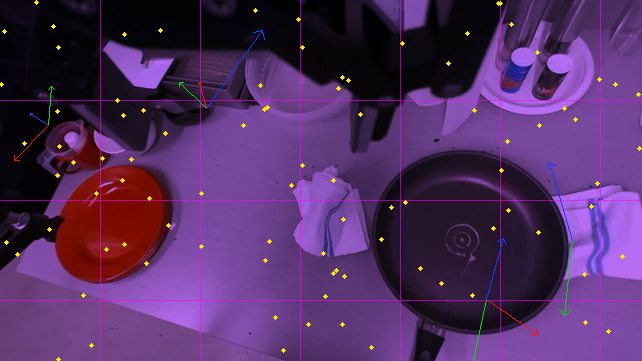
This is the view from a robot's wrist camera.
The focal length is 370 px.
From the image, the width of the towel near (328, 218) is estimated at 11.8 centimeters.
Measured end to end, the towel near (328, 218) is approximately 16.7 centimeters.
